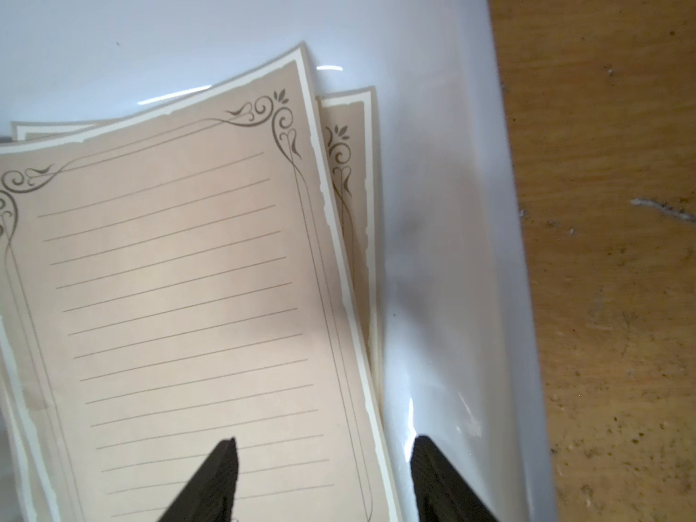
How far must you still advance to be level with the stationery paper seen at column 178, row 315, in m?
Approx. 0.071 metres.

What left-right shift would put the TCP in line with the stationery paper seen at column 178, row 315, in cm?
Approximately 7.1 centimetres left.

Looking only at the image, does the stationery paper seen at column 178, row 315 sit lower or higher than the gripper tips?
In the image, the stationery paper seen at column 178, row 315 appears higher than the gripper tips.

